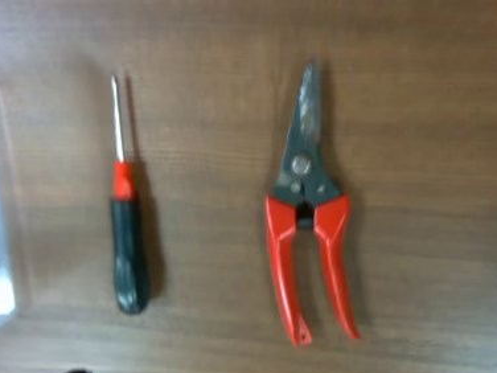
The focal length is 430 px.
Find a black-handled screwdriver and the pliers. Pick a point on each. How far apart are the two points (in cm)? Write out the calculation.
Black-handled screwdriver: at (131, 278), depth ≈ 26.8 cm
Pliers: at (307, 204), depth ≈ 25.8 cm
Gap in the image plane ≈ 11.9 cm
Depth gap = 26.8 − 25.8 = 1.0 cm
Total distance = √(gap in the image plane² + depth gap²) = √(11.9² + 1.0²) = 11.9 cm
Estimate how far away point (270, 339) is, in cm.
29.3
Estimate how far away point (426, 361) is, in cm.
29.0
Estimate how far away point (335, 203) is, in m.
0.254
